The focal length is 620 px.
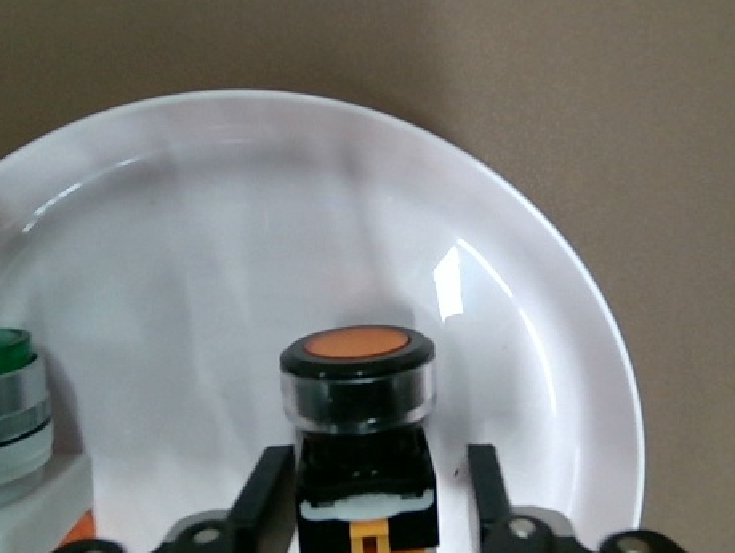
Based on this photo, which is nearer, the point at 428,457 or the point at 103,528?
the point at 428,457

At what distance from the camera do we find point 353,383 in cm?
12.5

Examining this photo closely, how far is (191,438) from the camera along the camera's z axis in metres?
0.162

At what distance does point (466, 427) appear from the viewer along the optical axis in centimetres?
15.9

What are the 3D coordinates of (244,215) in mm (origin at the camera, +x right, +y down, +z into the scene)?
(-29, -15, 149)

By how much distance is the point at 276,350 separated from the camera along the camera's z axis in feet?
0.516

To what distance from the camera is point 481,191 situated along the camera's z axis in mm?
142

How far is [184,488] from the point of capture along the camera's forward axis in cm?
16.4

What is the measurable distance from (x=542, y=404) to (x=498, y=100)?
0.078 m

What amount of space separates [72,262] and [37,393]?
3.0 cm

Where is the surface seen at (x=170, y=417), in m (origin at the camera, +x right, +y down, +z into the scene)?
(-0.049, 0.035, 0.160)

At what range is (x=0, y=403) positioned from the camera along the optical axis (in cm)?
13.6

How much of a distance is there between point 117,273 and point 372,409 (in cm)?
7.1

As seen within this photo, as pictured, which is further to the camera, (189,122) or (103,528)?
(103,528)

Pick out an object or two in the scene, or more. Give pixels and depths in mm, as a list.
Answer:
- orange switch (361, 417): 126 mm

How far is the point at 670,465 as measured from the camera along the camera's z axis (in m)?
0.169
